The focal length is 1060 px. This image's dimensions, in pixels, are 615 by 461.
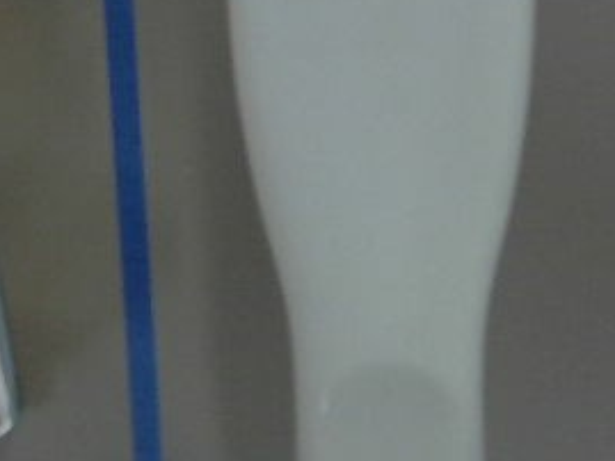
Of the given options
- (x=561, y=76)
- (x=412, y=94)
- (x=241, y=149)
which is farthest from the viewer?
(x=241, y=149)

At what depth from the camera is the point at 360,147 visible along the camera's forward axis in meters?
0.116

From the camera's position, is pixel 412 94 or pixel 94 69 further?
pixel 94 69

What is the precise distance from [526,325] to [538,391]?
0.022 meters

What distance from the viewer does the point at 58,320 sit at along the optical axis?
0.362 meters

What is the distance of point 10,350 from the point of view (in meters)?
0.368

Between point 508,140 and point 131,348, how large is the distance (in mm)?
259

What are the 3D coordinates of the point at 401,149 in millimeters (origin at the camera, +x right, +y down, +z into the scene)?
(10, -9, 115)

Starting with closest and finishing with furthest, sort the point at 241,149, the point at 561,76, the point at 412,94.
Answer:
1. the point at 412,94
2. the point at 561,76
3. the point at 241,149

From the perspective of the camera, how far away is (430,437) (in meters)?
0.124

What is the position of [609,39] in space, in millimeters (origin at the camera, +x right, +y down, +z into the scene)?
(87, -55, 303)

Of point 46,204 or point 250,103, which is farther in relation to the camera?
point 46,204

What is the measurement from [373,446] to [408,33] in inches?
1.86

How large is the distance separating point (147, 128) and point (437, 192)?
23.1 cm

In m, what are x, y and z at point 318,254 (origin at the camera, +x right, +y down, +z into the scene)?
(0.001, 0.003, 0.120)

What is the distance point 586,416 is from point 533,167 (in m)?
0.080

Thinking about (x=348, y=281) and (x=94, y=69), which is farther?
(x=94, y=69)

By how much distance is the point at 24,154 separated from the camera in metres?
0.347

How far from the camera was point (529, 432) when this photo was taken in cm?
34.1

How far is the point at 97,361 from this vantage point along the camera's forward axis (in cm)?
36.3

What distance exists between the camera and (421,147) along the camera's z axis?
0.115 metres

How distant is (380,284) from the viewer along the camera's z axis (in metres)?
0.119
